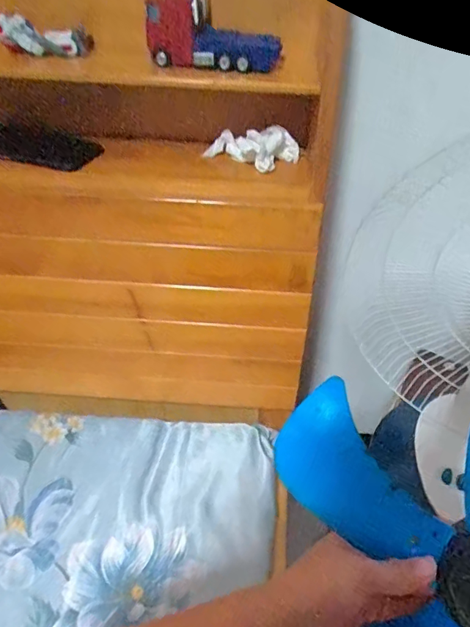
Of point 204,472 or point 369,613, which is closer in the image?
point 369,613

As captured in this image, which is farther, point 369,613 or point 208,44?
point 208,44

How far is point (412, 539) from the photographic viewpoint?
31.3 centimetres

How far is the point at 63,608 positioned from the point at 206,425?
1.052 ft

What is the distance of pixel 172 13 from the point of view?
1.704 ft

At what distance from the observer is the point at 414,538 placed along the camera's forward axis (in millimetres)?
313

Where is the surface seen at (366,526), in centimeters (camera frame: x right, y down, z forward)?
(9.1, 14.7, 31.8)

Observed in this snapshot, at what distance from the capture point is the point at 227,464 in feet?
2.44

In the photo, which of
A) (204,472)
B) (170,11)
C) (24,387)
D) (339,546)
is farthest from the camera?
(24,387)

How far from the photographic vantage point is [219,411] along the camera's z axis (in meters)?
0.96

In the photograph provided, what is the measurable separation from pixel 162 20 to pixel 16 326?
51.4 centimetres

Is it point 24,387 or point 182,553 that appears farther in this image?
point 24,387

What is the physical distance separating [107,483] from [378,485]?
0.51 meters

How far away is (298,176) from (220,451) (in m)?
0.44

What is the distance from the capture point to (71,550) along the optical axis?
0.65 metres

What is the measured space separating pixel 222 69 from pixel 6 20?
252 mm

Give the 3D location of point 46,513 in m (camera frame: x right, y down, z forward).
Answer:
(-0.275, 0.292, 0.683)

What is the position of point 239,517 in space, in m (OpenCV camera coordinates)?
(0.007, 0.302, 0.685)

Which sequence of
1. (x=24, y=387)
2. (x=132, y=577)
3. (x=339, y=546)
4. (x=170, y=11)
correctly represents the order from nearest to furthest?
(x=339, y=546)
(x=170, y=11)
(x=132, y=577)
(x=24, y=387)

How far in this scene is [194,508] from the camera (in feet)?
2.25

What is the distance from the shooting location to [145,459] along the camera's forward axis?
0.74 metres

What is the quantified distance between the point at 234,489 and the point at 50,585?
277 millimetres

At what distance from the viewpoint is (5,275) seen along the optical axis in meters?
0.72
